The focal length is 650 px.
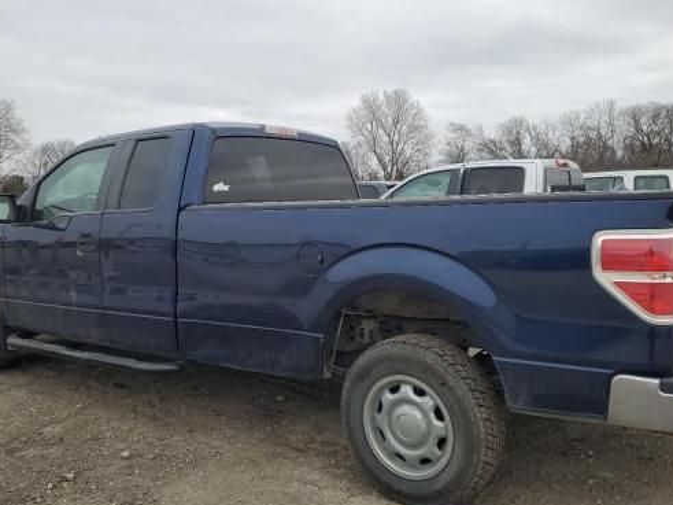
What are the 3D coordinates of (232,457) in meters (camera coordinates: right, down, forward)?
(-0.58, 1.15, 3.65)

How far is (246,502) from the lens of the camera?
10.2 feet

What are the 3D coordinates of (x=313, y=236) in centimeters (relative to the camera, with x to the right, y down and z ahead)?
(-12, -8, 326)

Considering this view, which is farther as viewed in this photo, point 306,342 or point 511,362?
point 306,342

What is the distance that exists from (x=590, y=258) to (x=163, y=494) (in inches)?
90.5

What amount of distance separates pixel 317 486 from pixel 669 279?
1930mm

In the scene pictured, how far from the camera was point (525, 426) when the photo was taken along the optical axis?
405 centimetres

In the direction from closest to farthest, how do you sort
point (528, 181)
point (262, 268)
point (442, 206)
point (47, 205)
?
point (442, 206) < point (262, 268) < point (47, 205) < point (528, 181)

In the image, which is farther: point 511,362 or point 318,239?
point 318,239

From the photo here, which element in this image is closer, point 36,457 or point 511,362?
point 511,362

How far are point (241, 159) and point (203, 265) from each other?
0.89 metres

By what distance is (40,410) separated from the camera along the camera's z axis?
4443 mm

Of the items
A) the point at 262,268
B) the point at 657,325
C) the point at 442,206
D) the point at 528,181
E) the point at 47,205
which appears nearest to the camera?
the point at 657,325

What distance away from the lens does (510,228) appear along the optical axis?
270 centimetres

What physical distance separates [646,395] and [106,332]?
3242mm

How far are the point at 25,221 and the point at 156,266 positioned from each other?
5.35ft

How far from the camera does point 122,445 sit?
3840 millimetres

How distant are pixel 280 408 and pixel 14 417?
5.77 ft

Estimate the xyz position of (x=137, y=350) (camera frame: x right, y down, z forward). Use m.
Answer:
(-1.26, 0.62, 4.12)

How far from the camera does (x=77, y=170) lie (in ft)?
15.7

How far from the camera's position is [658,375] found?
248cm

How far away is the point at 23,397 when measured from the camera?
15.5 ft

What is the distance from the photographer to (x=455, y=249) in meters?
2.84
